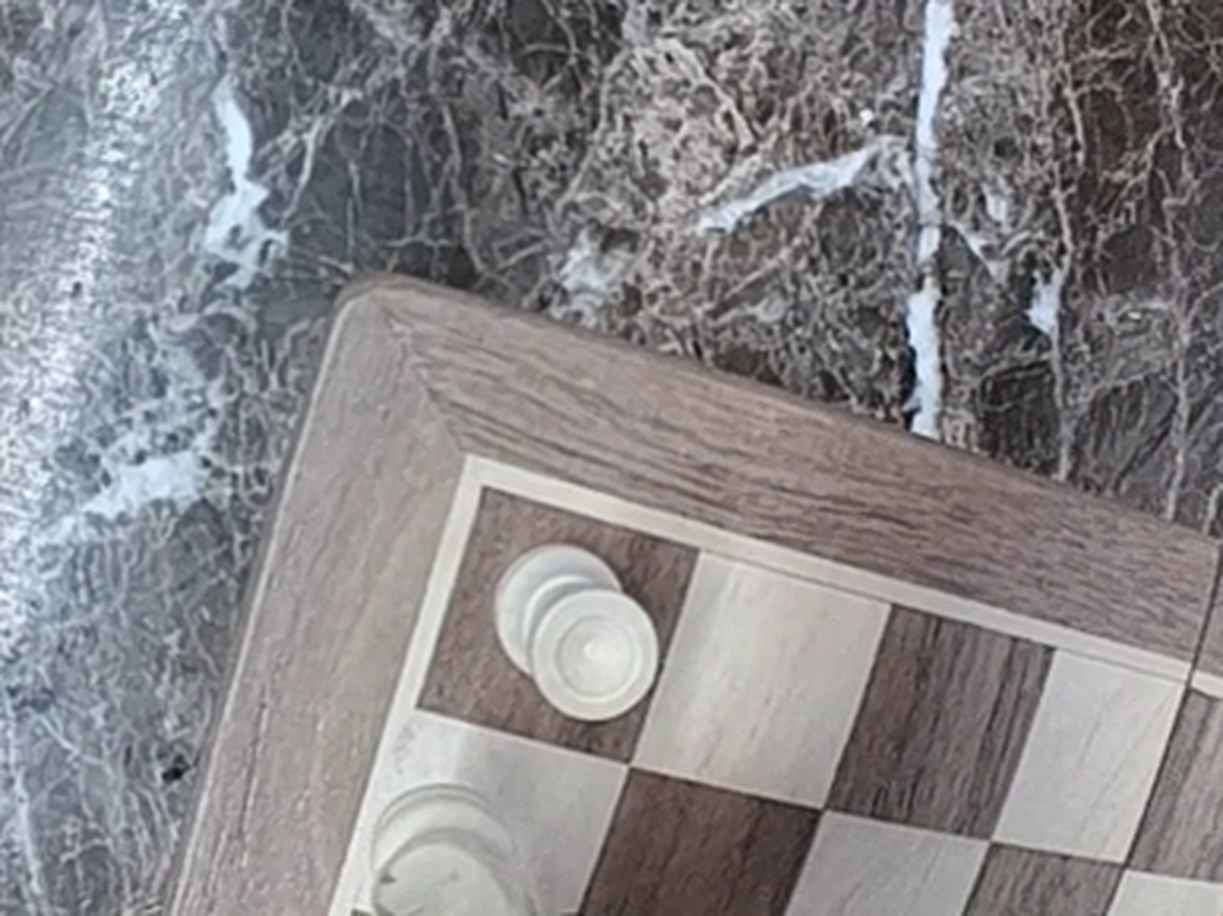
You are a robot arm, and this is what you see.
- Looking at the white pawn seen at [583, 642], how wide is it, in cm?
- approx. 1.6 centimeters
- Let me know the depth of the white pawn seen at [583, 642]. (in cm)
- approx. 12.9 centimeters
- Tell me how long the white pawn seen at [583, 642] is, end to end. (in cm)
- approx. 2.3 centimeters
